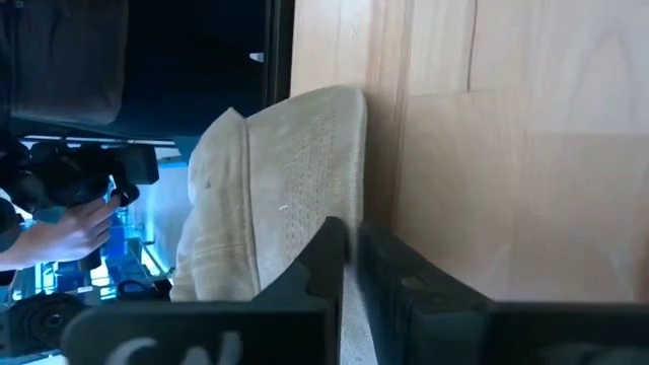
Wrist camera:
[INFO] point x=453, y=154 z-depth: 119 mm
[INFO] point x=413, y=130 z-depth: 132 mm
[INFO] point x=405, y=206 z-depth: 137 mm
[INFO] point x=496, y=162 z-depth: 107 mm
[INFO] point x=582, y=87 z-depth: 88 mm
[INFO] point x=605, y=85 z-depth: 84 mm
